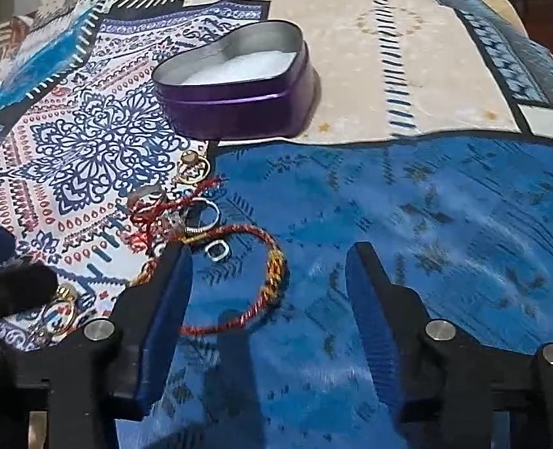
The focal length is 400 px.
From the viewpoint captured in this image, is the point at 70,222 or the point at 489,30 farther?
the point at 489,30

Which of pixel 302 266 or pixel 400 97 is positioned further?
pixel 400 97

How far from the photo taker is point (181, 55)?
24.4cm

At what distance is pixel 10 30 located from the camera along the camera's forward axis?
2.836ft

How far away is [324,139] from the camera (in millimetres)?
206

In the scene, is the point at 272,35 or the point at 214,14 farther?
the point at 214,14

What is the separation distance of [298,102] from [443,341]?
15.9 cm

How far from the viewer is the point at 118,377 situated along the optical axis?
0.071 metres

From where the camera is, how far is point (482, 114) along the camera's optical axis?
7.39 inches

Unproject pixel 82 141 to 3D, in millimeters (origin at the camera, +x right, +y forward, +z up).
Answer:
(-133, 249, 53)

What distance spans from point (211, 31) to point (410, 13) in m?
0.167

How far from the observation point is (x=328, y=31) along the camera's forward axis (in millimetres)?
282

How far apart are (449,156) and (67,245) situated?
192mm

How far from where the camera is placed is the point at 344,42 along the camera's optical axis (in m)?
0.266

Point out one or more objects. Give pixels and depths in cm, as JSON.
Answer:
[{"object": "bed", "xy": [441, 61], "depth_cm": 22.9}]

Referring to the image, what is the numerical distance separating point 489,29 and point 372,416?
28.6cm

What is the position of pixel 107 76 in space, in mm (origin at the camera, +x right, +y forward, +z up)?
(-138, 290, 116)

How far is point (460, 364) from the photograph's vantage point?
0.070m
